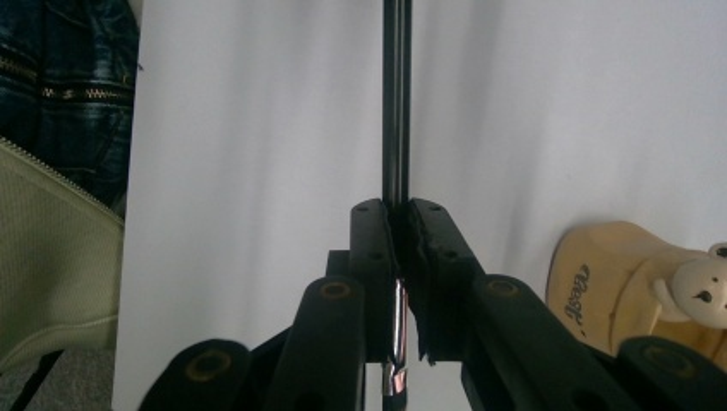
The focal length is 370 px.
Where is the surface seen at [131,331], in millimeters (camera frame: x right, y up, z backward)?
(-136, -74, -217)

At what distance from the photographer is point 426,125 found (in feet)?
0.73

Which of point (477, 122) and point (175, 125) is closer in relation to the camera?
point (175, 125)

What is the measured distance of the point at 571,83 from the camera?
0.23 m

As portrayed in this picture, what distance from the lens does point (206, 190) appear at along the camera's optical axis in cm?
21.2

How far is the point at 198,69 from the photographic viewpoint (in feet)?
0.67

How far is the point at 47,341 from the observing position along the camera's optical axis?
12.09 inches

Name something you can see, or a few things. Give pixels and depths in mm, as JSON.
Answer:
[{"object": "rod", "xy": [395, 103], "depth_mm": 85}, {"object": "pot", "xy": [600, 283], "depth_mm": 198}]

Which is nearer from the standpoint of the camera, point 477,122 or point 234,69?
point 234,69

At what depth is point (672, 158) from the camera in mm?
247

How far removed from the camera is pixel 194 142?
20.8 centimetres

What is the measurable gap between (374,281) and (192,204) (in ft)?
0.58

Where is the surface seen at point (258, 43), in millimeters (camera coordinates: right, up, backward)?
(-58, 89, -205)

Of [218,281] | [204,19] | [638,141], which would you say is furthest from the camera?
[638,141]

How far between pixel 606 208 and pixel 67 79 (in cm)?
36.6

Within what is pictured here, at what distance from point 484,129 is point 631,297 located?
11.7 centimetres

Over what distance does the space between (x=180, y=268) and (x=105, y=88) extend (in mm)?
136

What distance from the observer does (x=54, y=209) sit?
22.7 centimetres
